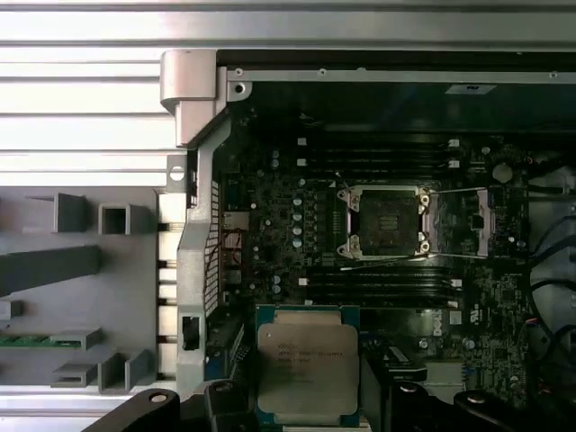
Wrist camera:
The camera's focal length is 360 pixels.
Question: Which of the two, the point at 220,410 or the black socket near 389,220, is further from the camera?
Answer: It would be the black socket near 389,220.

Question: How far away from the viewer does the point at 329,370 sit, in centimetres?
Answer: Somewhere near 15.1 centimetres.

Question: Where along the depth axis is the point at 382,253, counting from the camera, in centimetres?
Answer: The depth is 35.7 centimetres.

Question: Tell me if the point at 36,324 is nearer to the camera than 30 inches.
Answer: Yes.

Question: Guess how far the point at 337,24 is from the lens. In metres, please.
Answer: Close to 0.379 metres.

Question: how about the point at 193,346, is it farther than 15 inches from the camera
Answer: No.

